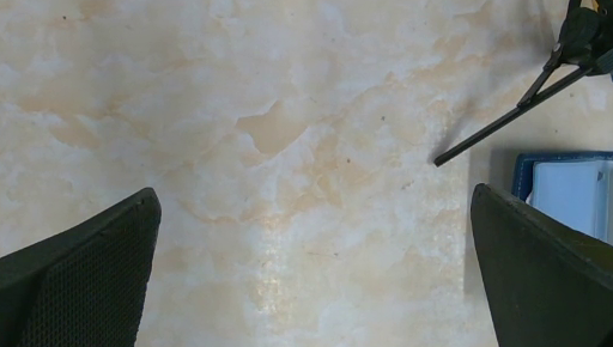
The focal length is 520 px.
| the surface at (578, 59) z distance from camera | 11.2 in |
| measured distance the surface at (73, 62) to the surface at (578, 180) | 12.3 in |
| depth of the surface at (407, 267) | 13.1 in |
